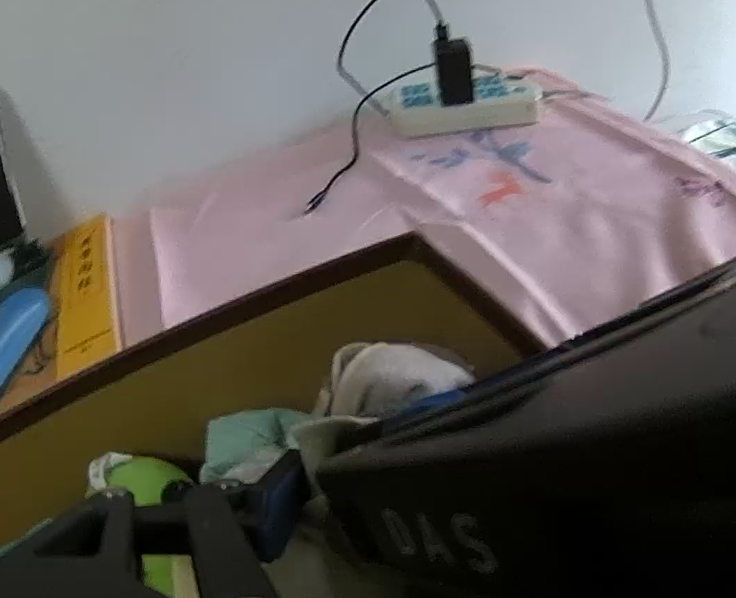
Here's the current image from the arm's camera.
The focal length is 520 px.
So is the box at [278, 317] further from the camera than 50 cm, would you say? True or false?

false

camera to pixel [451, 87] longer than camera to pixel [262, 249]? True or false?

true

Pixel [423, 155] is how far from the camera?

50.6 cm

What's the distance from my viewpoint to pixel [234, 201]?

49.4 cm

